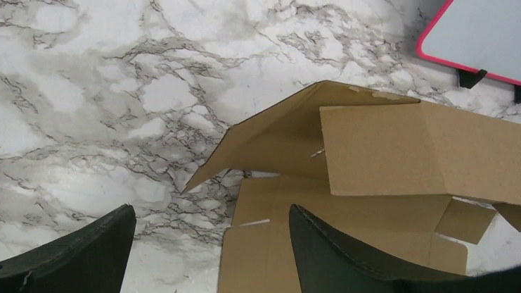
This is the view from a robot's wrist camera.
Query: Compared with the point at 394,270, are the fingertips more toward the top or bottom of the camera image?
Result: The fingertips are closer to the top edge than the point at 394,270.
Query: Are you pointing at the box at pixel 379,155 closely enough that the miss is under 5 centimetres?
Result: No.
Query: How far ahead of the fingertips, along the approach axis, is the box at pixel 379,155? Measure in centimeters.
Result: The box at pixel 379,155 is 4.7 centimetres ahead.
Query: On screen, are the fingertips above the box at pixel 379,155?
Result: No.
